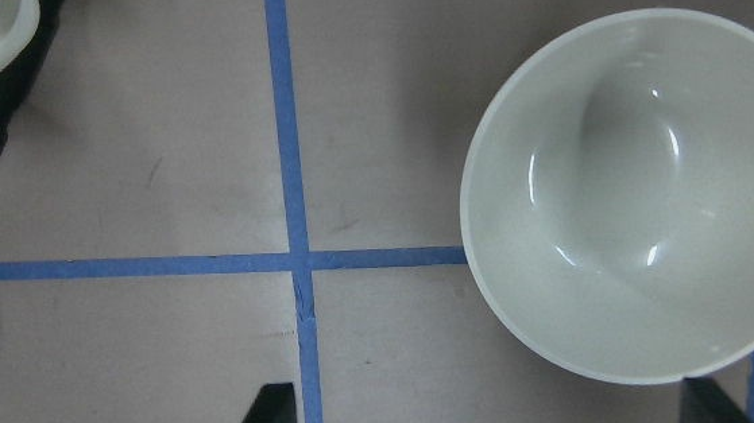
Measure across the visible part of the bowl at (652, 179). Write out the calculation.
Physical size: about 15.3 cm
Edge pixels: (651, 10), (651, 383)
Size in pixels = 383 - 10 = 373 px
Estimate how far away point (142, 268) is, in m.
0.33
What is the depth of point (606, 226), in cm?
32.0
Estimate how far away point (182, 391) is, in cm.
33.9
